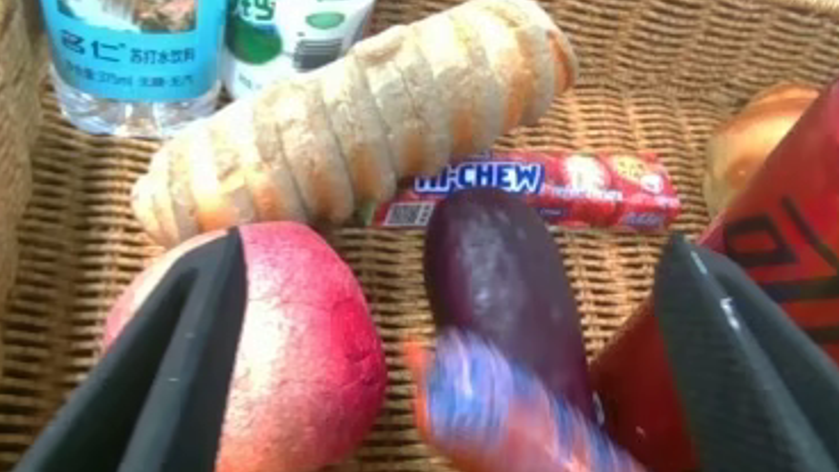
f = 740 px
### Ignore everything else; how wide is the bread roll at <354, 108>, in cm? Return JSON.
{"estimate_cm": 4.2}

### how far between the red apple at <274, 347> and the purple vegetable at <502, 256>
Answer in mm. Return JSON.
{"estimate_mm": 85}

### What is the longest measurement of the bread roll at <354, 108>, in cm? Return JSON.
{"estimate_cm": 14.0}

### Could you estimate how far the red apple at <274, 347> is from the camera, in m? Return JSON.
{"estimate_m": 0.174}

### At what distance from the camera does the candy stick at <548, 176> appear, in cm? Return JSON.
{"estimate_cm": 28.2}

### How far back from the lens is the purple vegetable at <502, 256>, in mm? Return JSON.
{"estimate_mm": 228}

